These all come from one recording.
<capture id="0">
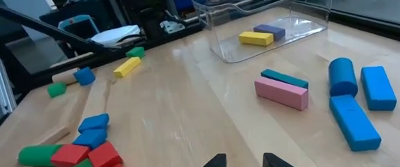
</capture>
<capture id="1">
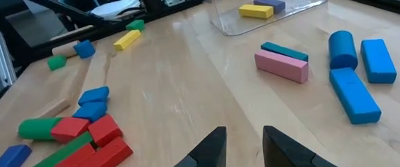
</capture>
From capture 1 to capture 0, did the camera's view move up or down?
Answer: up
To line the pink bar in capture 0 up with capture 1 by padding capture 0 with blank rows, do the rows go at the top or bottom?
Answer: bottom
